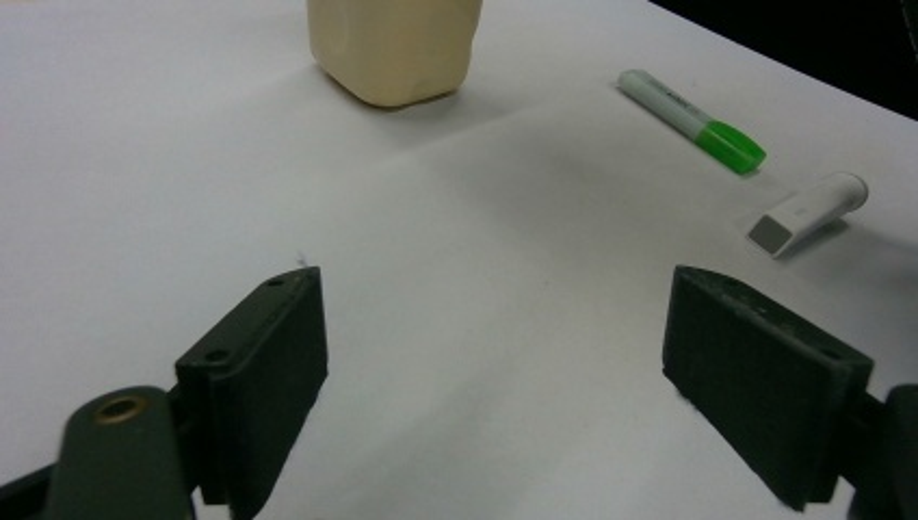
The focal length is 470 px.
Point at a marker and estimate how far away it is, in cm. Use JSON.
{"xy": [713, 135], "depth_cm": 31.9}
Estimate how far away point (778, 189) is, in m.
0.310
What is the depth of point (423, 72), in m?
0.278
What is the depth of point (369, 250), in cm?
20.9
